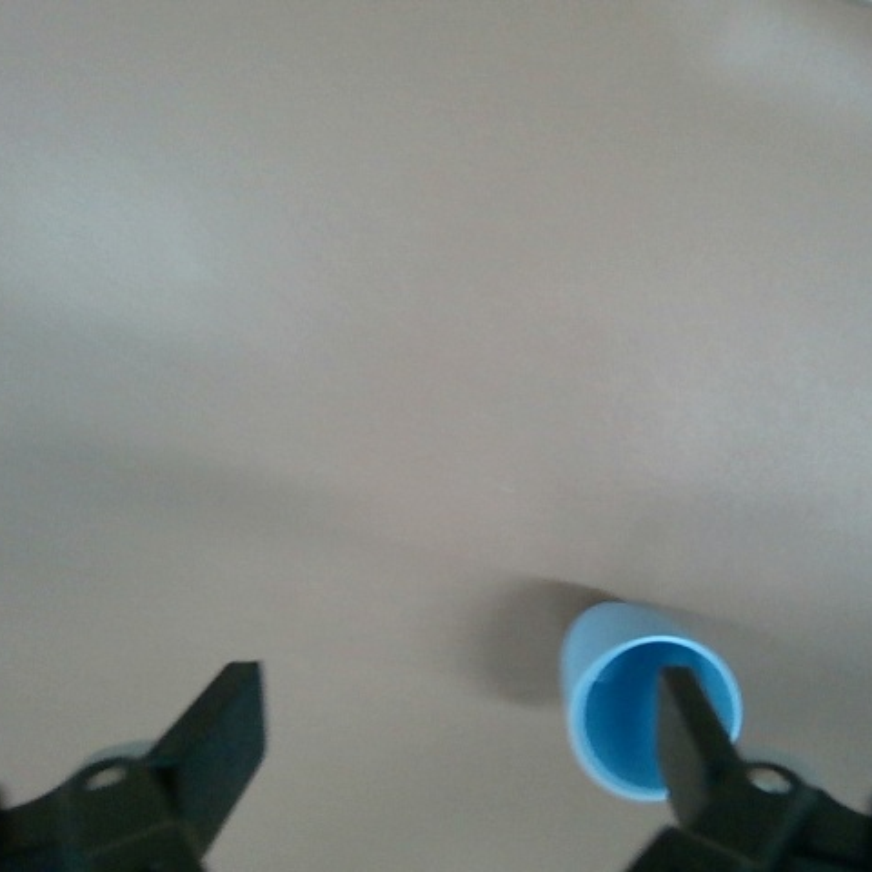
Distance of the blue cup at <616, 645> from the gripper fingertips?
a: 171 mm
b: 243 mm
a
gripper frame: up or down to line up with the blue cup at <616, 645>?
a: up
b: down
b
